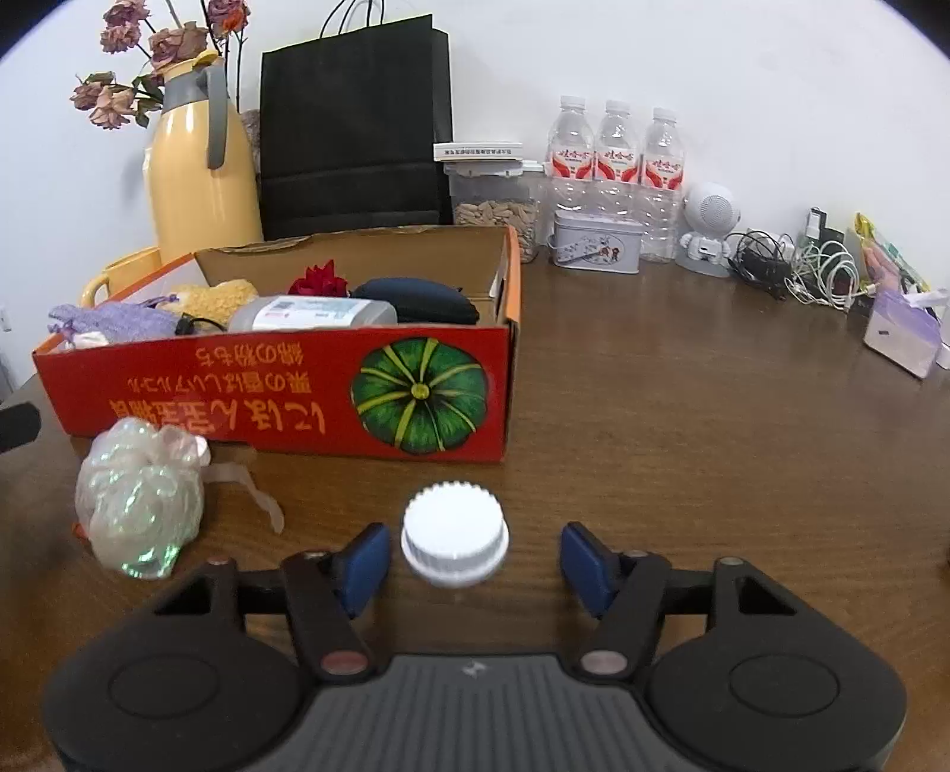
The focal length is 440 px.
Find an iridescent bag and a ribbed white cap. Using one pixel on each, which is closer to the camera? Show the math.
Iridescent bag: pixel (139, 505), depth ≈ 12.8 cm
Ribbed white cap: pixel (453, 534), depth ≈ 15.3 cm
Comparison: 12.8 < 15.3
Closer: iridescent bag
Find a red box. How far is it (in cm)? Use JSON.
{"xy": [285, 398], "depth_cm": 18.9}
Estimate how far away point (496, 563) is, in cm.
15.6
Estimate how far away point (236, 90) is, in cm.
46.2
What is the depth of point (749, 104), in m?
0.42
